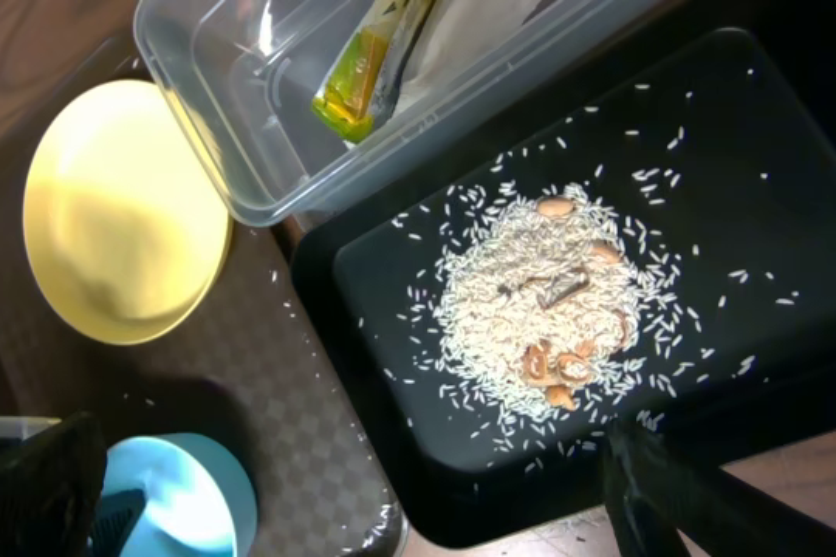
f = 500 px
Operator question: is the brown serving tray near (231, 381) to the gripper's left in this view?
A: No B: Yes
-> B
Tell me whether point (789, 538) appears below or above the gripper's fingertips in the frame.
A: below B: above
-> A
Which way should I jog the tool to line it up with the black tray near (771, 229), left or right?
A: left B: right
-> B
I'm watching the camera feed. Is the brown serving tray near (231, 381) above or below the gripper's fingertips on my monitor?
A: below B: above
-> B
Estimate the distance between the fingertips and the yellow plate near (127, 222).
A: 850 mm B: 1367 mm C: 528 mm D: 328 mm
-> D
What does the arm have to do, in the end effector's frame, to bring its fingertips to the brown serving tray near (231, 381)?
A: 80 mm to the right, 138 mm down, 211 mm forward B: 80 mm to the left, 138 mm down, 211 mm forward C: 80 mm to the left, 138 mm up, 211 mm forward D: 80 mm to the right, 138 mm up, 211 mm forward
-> B
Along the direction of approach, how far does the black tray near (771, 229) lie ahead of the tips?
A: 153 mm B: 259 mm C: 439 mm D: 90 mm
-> A
